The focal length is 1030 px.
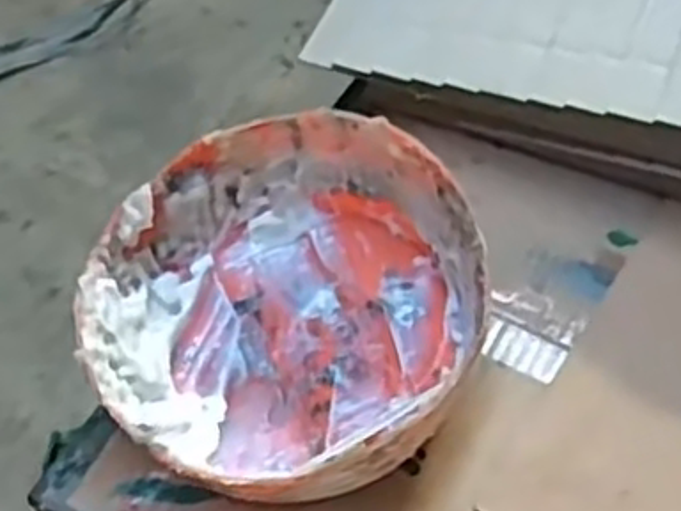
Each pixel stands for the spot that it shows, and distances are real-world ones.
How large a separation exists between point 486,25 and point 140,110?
121.9cm

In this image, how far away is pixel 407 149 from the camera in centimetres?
49.1

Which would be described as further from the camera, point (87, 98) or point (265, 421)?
point (87, 98)

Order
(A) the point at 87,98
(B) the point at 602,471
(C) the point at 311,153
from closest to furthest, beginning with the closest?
(B) the point at 602,471, (C) the point at 311,153, (A) the point at 87,98

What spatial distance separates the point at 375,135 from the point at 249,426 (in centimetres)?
14.9

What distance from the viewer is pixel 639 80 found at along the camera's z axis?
0.512m

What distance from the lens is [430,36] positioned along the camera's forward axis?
0.561 meters

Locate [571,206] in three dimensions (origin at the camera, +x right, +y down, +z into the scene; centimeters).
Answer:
(12.3, -2.6, 54.2)

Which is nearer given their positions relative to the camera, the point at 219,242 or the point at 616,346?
the point at 616,346

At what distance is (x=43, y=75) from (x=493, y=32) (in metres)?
1.385

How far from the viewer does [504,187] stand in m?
0.553

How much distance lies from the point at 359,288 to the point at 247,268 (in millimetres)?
59

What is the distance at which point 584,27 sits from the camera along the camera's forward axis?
0.541 metres

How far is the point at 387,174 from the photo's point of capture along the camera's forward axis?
0.510 metres

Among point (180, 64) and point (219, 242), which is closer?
point (219, 242)

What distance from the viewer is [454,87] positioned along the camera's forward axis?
53.9 centimetres

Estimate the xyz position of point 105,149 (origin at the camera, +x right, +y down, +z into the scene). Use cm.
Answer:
(-37.1, -16.7, 166.9)

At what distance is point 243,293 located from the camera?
528 millimetres

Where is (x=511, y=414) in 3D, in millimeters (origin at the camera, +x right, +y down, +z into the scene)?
(79, 73, 474)

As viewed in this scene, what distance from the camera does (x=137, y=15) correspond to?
1830 mm

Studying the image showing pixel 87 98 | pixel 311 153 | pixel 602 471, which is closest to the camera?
pixel 602 471

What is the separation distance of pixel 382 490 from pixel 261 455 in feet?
0.189

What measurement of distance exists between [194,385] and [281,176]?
0.114m
